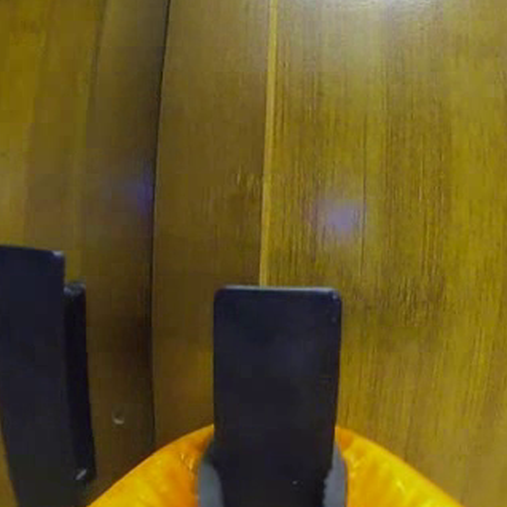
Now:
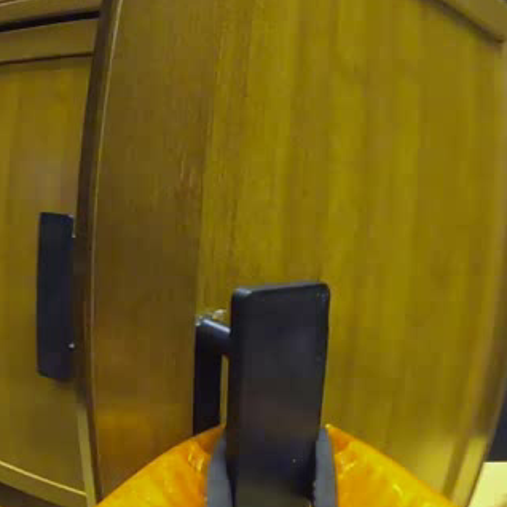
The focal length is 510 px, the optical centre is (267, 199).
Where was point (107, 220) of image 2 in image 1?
moved
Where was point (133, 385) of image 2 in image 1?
moved
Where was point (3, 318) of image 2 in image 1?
out of view
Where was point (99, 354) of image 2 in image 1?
moved
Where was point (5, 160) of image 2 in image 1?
out of view
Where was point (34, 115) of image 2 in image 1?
out of view
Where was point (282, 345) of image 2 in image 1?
on the gripper
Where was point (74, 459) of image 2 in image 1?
out of view
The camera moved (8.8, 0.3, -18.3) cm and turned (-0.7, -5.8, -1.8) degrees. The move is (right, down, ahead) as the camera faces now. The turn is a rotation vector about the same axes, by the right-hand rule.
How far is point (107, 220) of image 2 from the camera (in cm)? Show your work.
In image 1: it moved, so can't triangulate
Depth: about 12.2 cm
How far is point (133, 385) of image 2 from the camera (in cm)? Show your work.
In image 1: it moved, so can't triangulate
Depth: about 12.6 cm
